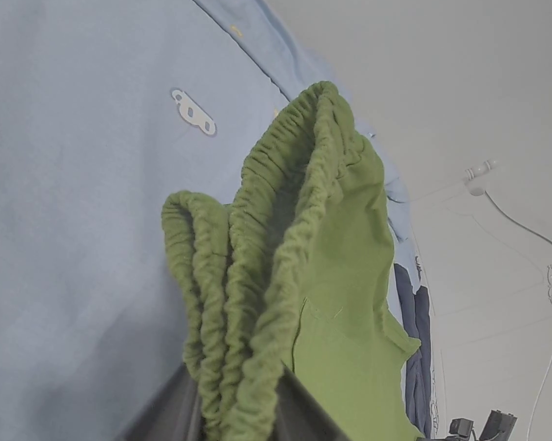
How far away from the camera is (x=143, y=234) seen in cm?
11.7

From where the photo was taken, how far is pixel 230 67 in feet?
0.964

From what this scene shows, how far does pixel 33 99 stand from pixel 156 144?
7.8 centimetres

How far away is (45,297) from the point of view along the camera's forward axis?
6.8 centimetres

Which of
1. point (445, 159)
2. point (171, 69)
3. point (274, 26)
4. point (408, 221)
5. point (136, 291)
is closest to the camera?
point (136, 291)

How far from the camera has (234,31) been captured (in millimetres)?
358

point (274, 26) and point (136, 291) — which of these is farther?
point (274, 26)

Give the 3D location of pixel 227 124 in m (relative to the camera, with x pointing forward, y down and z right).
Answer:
(0.230, -0.092, -0.044)

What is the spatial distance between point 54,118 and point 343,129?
137 mm

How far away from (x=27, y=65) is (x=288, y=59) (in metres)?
0.467

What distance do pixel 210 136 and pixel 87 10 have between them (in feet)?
0.505

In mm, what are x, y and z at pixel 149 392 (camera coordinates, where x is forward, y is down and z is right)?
(88, 77, -53)

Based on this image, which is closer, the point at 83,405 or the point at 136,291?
the point at 83,405

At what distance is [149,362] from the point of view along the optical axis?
0.094 meters

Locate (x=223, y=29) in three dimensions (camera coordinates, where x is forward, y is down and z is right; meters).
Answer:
(0.346, -0.313, -0.074)

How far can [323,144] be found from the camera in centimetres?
7.9

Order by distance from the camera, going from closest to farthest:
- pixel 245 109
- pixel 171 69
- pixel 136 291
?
pixel 136 291 < pixel 171 69 < pixel 245 109

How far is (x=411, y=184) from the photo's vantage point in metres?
1.360

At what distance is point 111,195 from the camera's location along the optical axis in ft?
0.356

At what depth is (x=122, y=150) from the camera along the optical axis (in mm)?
123

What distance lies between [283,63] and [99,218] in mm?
468

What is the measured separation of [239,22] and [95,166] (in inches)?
16.36

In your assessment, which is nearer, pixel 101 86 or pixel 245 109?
pixel 101 86
